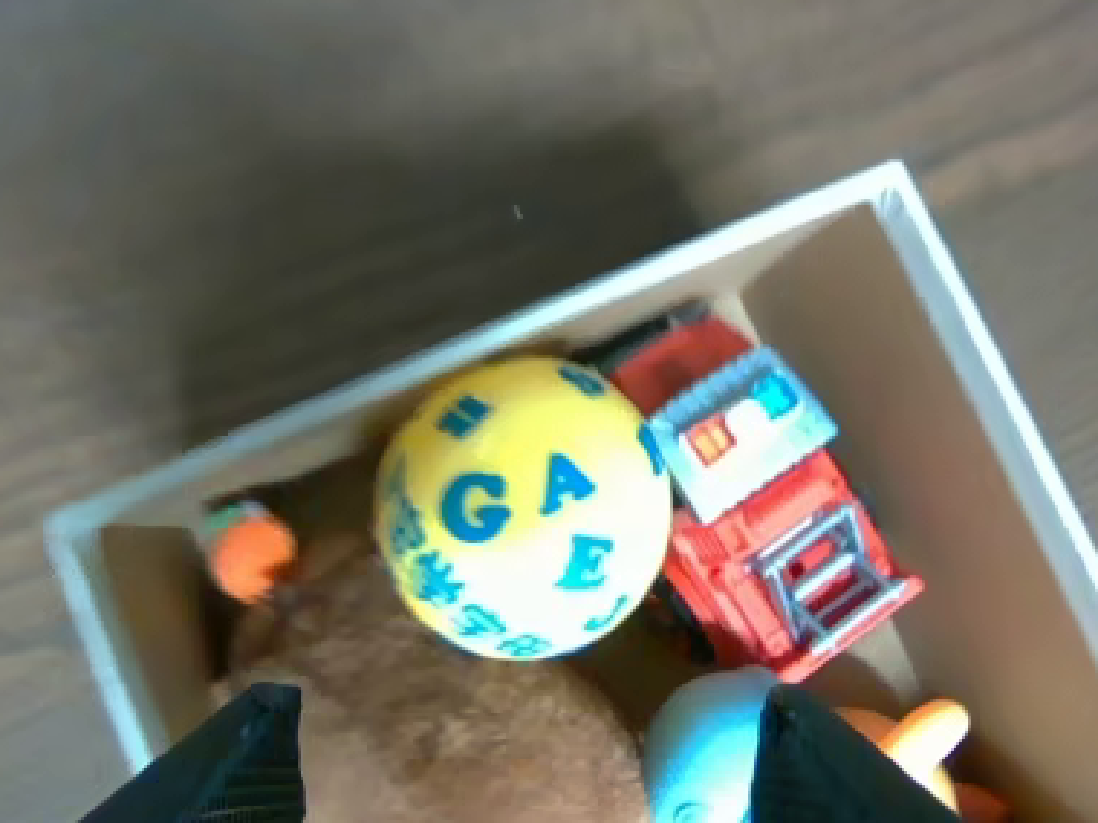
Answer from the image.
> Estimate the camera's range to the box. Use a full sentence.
The camera sees the box at a depth of 0.227 m.
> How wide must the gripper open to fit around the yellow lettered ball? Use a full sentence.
The span of the yellow lettered ball from edge to edge is 0.061 m.
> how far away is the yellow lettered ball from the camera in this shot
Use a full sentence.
The range from the camera to the yellow lettered ball is 0.191 m.
